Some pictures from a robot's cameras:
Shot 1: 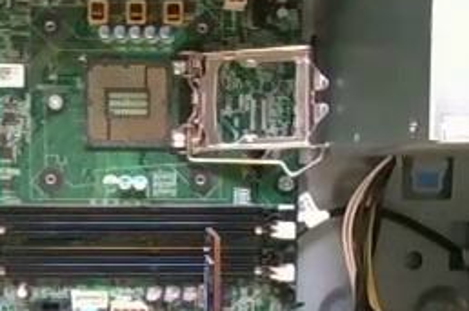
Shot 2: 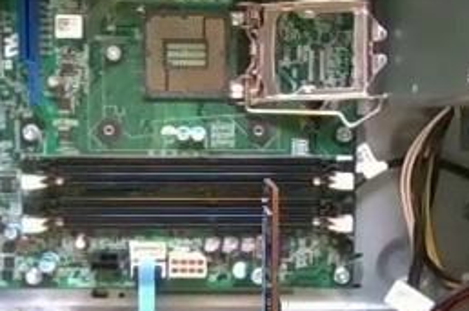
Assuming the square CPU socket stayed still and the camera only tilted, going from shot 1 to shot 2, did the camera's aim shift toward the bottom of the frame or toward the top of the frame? Toward the bottom of the frame.
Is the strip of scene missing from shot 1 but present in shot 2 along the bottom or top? Bottom.
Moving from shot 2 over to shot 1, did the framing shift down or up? Up.
